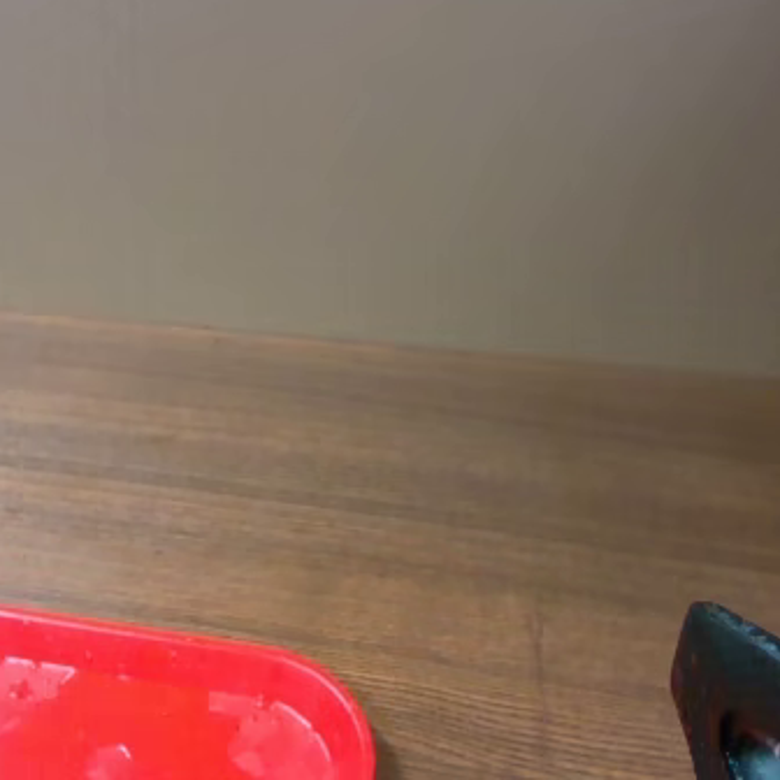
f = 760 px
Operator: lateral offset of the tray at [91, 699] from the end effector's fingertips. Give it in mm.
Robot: 89 millimeters left.
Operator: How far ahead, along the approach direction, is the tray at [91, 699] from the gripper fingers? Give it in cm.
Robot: 14.2 centimeters.
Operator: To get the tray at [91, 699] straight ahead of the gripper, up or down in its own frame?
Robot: Down.
